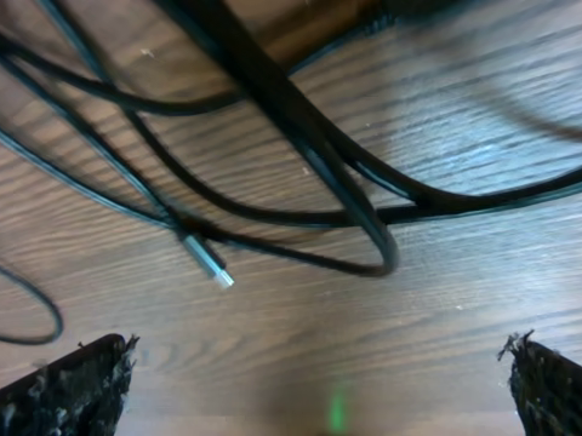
What distance is the point at x=513, y=300 from the camera at (cm)? A rough figure will do.

Approximately 17 cm.

What distance is the point at x=307, y=161 from the camera at (cm)? A rough figure will do.

Approximately 14 cm.

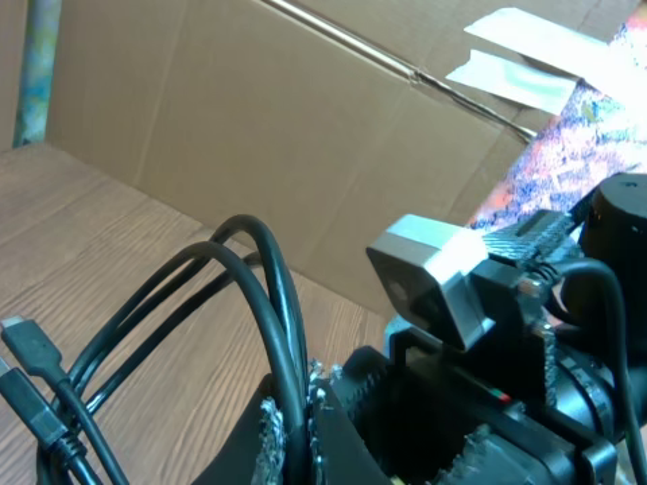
What distance is the point at x=386, y=53 from the camera at (cm)? A rough figure will do.

Approximately 68 cm.

What distance is the point at x=186, y=325 from the camera at (cm)? A rough figure will do.

Approximately 67 cm.

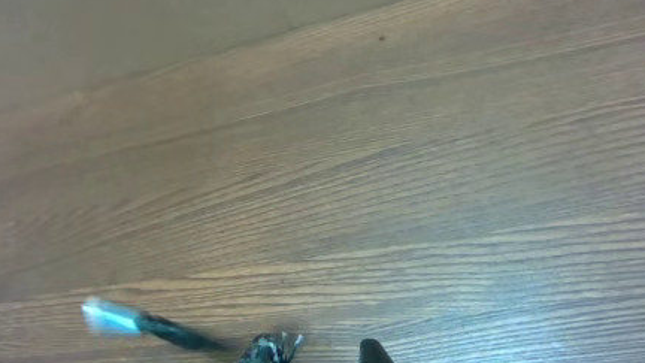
What distance is the point at x=577, y=254 from the camera at (cm)? A rough figure will do.

Approximately 40 cm.

What distance is the point at x=17, y=289 from the camera at (cm)? A rough figure will do.

Approximately 59 cm.

